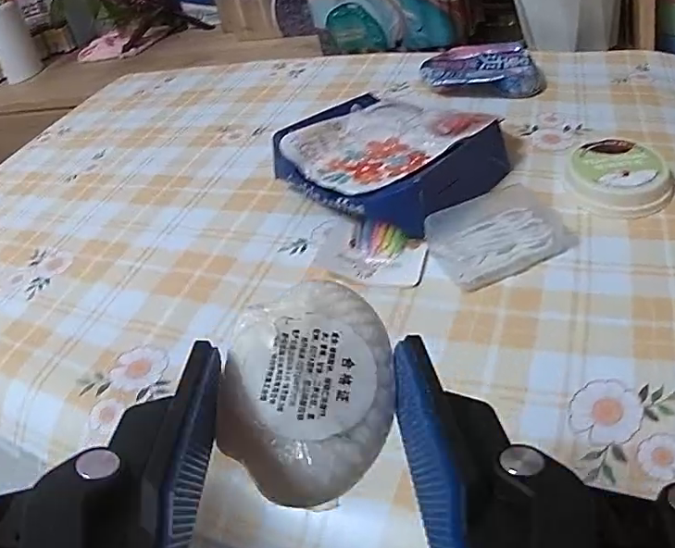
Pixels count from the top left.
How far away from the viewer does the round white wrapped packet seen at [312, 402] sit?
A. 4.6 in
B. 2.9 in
A. 4.6 in

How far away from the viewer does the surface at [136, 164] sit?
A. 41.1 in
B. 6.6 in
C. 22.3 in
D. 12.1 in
C. 22.3 in

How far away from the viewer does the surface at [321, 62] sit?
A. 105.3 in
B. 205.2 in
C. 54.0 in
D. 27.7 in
D. 27.7 in

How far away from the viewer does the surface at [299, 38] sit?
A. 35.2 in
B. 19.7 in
A. 35.2 in

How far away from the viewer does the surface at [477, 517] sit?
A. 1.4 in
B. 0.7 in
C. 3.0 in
C. 3.0 in

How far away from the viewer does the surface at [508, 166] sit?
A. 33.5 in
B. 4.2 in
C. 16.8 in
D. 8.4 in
C. 16.8 in

